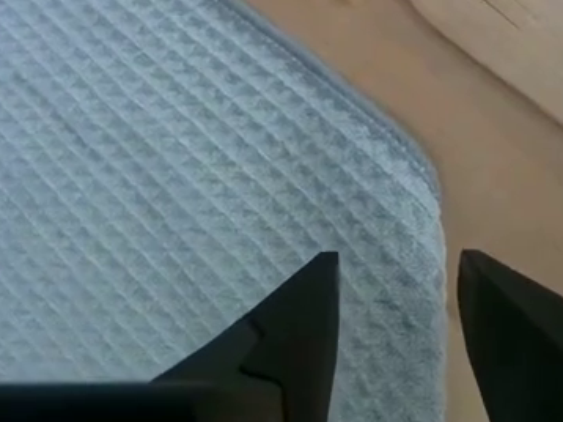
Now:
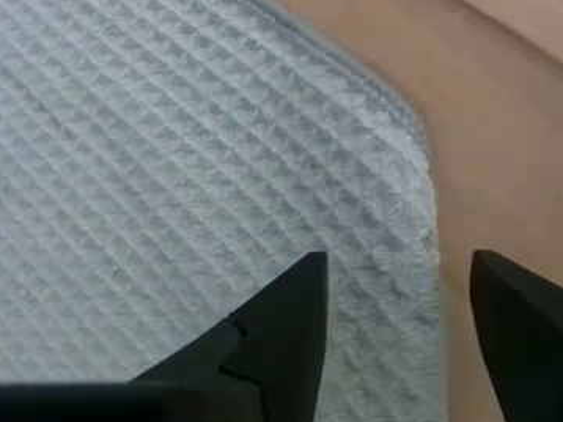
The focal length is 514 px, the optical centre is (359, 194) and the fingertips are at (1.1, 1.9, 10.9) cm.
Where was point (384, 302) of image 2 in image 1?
[395, 333]
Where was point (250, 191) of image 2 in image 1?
[273, 222]
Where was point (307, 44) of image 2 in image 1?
[332, 90]
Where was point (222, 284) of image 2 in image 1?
[242, 308]
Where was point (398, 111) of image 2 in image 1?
[416, 160]
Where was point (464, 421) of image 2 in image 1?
out of view
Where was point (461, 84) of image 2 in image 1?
[474, 139]
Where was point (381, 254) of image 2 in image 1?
[395, 289]
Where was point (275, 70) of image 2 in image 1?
[301, 110]
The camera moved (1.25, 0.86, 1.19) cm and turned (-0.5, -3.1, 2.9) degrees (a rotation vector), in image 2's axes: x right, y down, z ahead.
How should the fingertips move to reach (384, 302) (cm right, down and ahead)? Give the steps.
Match in image 1: (395, 333)
Lens distortion: small
Without the rotation = (395, 333) rotated by (0.5, 3.1, -2.9) degrees = (430, 326)
Parallax in x = 430 - 384 = 46 px
Pixels from centre = 430 - 359 = 71 px
Depth = (focal length × move right - pixels from centre × move ahead) / parallax = (514 × 1.25 - 71 × 1.19) / 46 = (642.5 - 84.49) / 46 = 558.01 / 46 = 12.1 cm
Right of the camera = (x - centre x) × depth / focal length = (384 - 359) × 12.1 / 514 = 0.6 cm
Down from the camera = (y - centre y) × depth / focal length = (302 - 194) × 12.1 / 514 = 2.5 cm
From the fingertips = (right, down, depth) - fingertips = (0.6, 2.5, 12.1) - (1.1, 1.9, 10.9) = (-0.5, 0.6, 1.2) cm
Between the fingers? maybe
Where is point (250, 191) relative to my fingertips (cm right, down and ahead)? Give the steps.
Match in image 1: (273, 222)
Lens distortion: small
Without the rotation = (273, 222) rotated by (0.5, 3.1, -2.9) degrees = (303, 221)
Parallax in x = 303 - 250 = 53 px
Pixels from centre = 303 - 359 = -56 px
Depth = (focal length × move right - pixels from centre × move ahead) / parallax = (514 × 1.25 - (-56) × 1.19) / 53 = (642.5 - (-66.64)) / 53 = 709.14 / 53 = 13.4 cm
Right of the camera = (x - centre x) × depth / focal length = (250 - 359) × 13.4 / 514 = -2.8 cm
Down from the camera = (y - centre y) × depth / focal length = (191 - 194) × 13.4 / 514 = -0.1 cm
From the fingertips = (right, down, depth) - fingertips = (-2.8, -0.1, 13.4) - (1.1, 1.9, 10.9) = (-3.9, -2.0, 2.5) cm
Between the fingers? no
